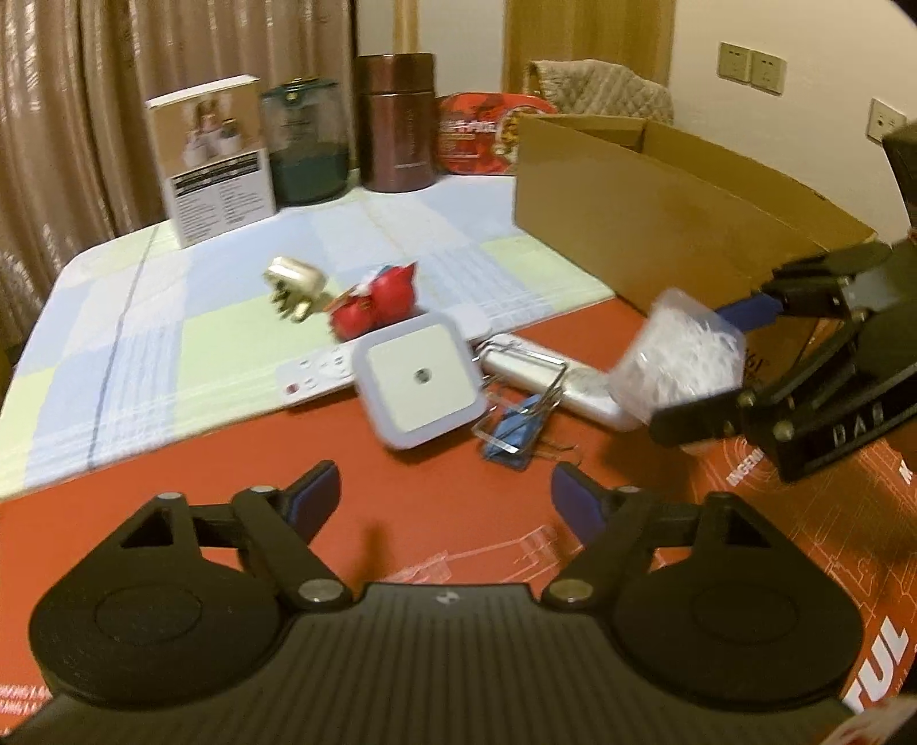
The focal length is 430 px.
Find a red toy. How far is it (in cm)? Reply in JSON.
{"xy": [383, 298], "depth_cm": 29.0}
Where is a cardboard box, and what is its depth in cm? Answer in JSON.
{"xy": [205, 130], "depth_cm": 36.9}
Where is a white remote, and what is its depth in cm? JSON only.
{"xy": [587, 396], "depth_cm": 24.4}
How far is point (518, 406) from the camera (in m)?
0.241
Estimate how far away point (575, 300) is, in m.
0.349
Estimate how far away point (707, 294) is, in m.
0.269
